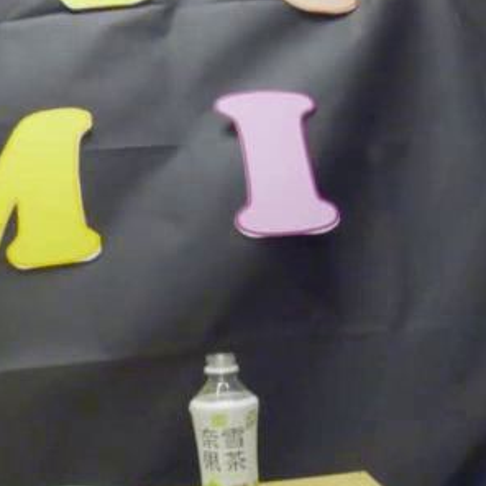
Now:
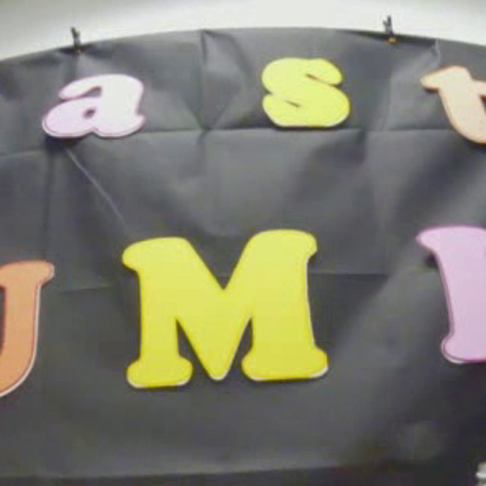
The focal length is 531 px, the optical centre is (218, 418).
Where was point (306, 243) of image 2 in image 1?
[80, 120]
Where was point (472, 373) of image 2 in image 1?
[277, 251]
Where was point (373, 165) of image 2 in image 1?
[177, 38]
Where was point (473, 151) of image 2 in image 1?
[302, 20]
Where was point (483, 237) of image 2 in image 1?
[298, 102]
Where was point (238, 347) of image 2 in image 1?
[3, 235]
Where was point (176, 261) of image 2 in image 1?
out of view
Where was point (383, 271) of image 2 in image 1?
[171, 143]
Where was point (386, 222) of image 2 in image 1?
[182, 93]
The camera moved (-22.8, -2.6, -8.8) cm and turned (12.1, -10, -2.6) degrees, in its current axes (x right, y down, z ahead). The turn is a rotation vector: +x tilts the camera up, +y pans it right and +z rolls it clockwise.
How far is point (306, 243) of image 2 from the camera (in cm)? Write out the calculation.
Match in image 1: (80, 120)
Lens distortion: too large to triangulate
Depth by eye ≈ 91.4 cm
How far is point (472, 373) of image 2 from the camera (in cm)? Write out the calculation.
Match in image 1: (277, 251)
Lens distortion: too large to triangulate
Depth by eye ≈ 88.0 cm
